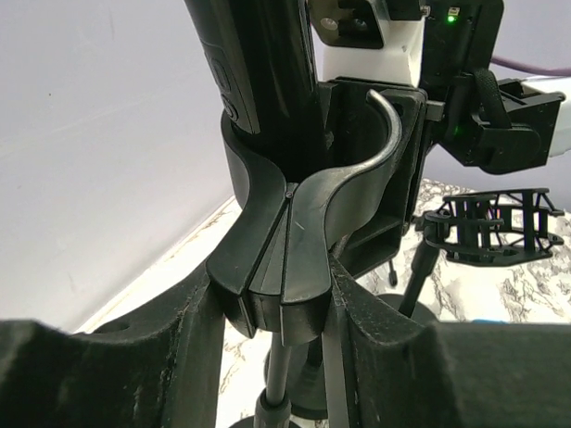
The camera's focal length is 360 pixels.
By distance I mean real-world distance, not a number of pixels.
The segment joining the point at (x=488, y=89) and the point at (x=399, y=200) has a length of twelve centimetres.
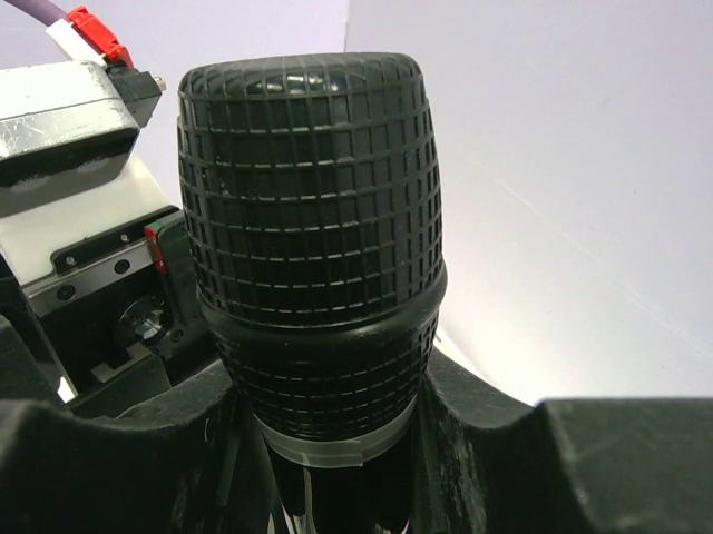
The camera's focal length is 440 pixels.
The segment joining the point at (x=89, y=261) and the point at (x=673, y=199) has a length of thirty-seven centimetres.
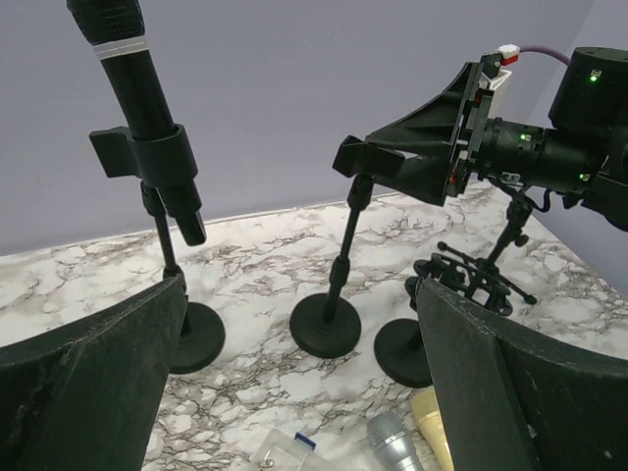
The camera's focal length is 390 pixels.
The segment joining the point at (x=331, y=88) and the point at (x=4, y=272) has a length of fifty-nine centimetres.
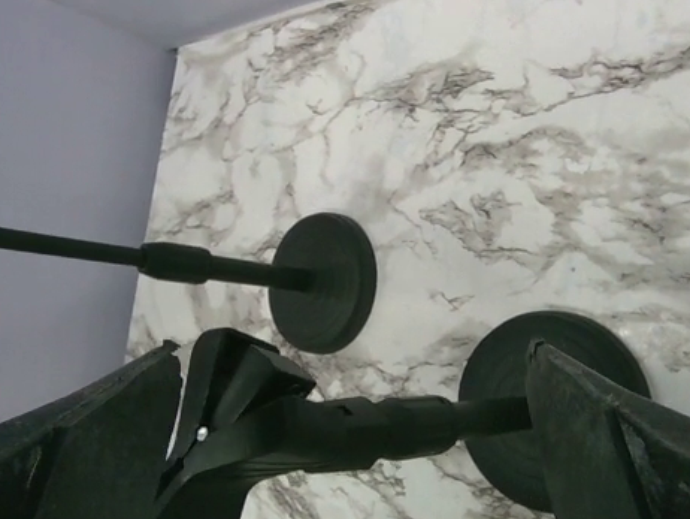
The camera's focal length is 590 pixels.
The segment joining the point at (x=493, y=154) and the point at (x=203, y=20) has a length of forty centimetres.
